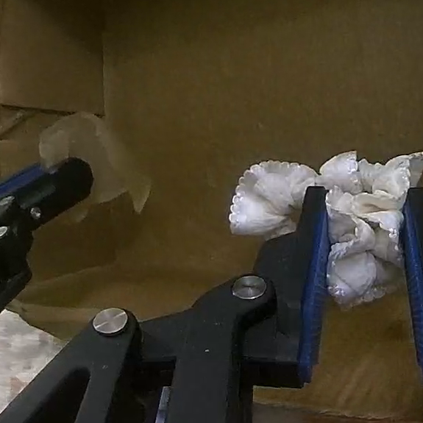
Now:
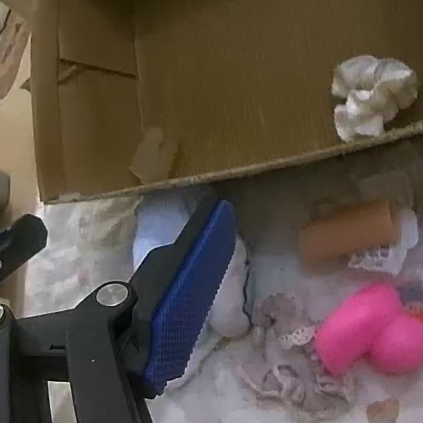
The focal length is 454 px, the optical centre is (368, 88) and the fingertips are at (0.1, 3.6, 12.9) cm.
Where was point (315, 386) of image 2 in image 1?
out of view
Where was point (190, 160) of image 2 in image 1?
[166, 233]
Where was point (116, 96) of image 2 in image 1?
[73, 143]
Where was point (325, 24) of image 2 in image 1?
[356, 98]
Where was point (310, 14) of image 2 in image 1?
[337, 79]
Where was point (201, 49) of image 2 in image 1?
[184, 99]
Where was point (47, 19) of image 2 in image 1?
out of view
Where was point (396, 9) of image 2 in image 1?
out of view
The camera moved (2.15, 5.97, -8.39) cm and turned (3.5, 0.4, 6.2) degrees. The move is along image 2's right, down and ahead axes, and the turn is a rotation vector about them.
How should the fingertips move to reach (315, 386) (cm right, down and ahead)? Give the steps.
Same point in image 1: out of view, so can't triangulate
Estimated depth ~ 18.3 cm
Right of the camera ~ -2.6 cm
Down from the camera ~ 14.3 cm
Offset = (right, down, depth) - fingertips = (-2.6, 14.3, 18.3) - (0.1, 3.6, 12.9) = (-2.7, 10.7, 5.4) cm
Between the fingers? no
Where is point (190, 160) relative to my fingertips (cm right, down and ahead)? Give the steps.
Same point in image 1: (166, 233)
Lens distortion: too large to triangulate
Estimated depth ~ 29.7 cm
Right of the camera ~ -12.4 cm
Down from the camera ~ 5.1 cm
Offset = (right, down, depth) - fingertips = (-12.4, 5.1, 29.7) - (0.1, 3.6, 12.9) = (-12.5, 1.5, 16.8) cm
Between the fingers? no
